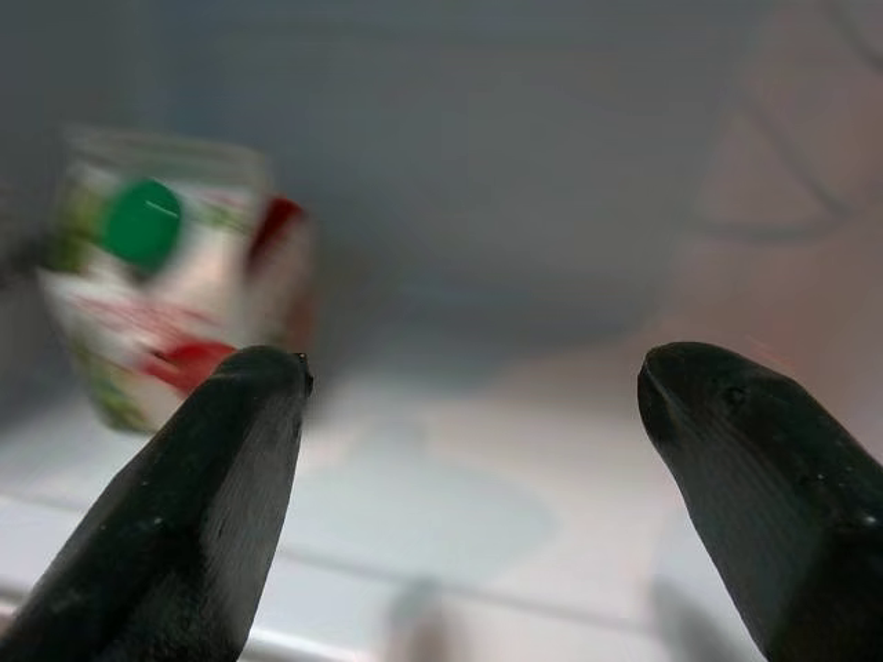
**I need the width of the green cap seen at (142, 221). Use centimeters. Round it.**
2

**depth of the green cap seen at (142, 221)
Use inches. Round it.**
7

